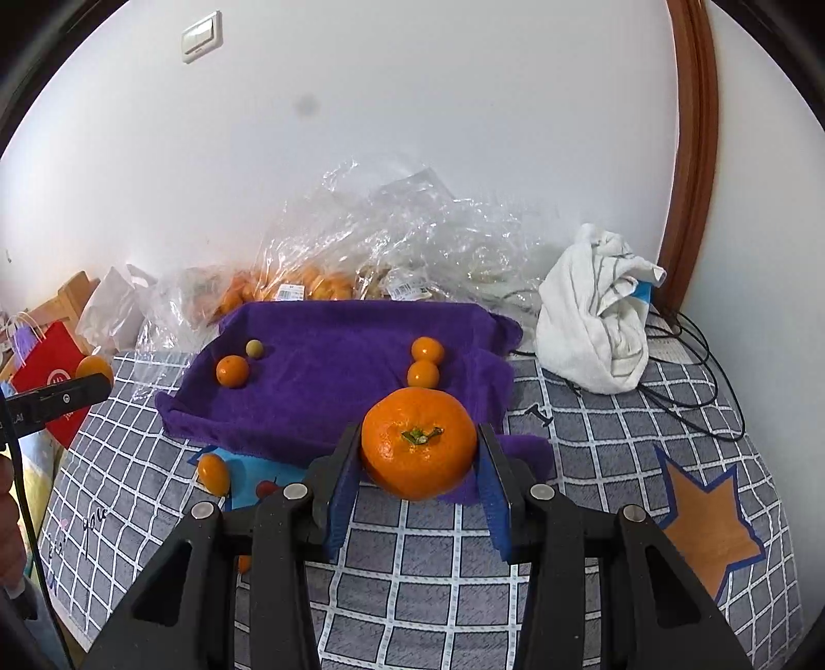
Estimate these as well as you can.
(1) Width of the orange at column 419, row 440 please. Answer in metres. Leave out the unit.
Solution: 0.039
(2) Say the depth of the yellow-green fruit at column 253, row 347. Answer in metres. Leave out the unit.
Solution: 0.360
(3) Straight-line distance, the orange at column 419, row 440 to the white cloth at column 591, row 340? Answer in metres. Leave out the unit.
Solution: 0.243
